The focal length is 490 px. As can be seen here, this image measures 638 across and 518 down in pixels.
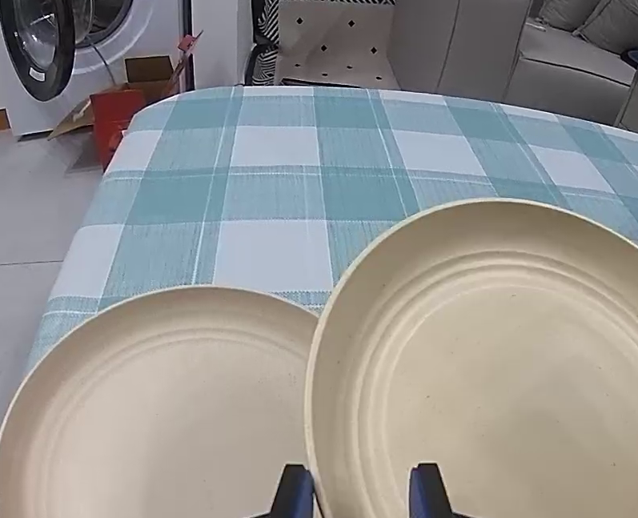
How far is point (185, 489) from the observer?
8.13 inches

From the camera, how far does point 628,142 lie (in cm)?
55.0

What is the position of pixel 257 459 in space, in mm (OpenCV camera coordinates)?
(-31, 95, 221)

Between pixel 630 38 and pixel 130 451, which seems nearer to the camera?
pixel 130 451

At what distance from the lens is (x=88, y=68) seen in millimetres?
1247

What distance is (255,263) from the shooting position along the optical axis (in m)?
0.32

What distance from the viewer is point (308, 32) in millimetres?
1772

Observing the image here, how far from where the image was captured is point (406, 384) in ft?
0.54

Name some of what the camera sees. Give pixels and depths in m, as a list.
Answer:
- checked tablecloth [367, 171]: 0.417 m
- cream plate [535, 411]: 0.165 m

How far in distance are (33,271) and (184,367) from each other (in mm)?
907

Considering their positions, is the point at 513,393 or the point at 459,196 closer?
the point at 513,393

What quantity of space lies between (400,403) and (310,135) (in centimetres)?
34.5

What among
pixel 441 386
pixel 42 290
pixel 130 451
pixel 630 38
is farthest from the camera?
pixel 630 38

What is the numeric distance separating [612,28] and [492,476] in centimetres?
164.9

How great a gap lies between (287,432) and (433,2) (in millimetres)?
1294

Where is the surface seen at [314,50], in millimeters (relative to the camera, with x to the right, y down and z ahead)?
(-30, -828, 1825)

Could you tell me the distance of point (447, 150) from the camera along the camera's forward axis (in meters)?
0.46

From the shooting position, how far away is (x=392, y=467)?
0.14 metres
